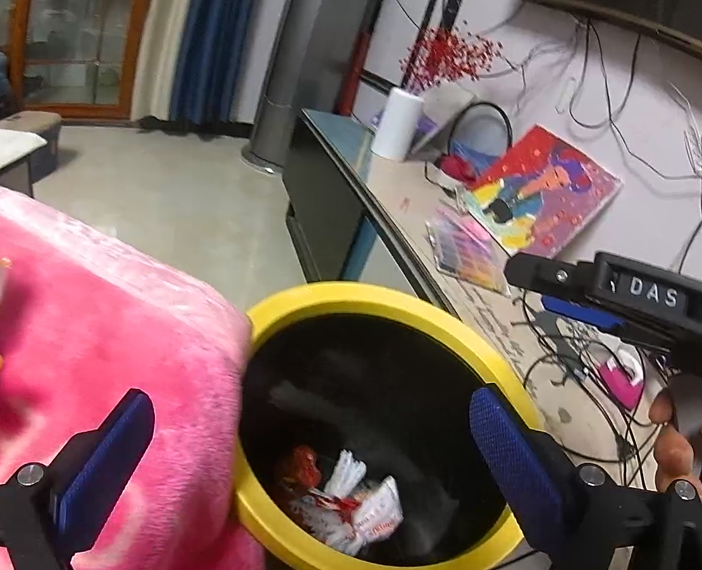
farther from lens, the pink blanket at (105, 328) or the spot at (114, 109): spot at (114, 109)
the spot at (346, 293) distance from lens (centimetres): 36
depth of the spot at (508, 130) (centimetres): 92
the spot at (496, 248) → the pink blanket at (105, 328) length (centimetres): 76
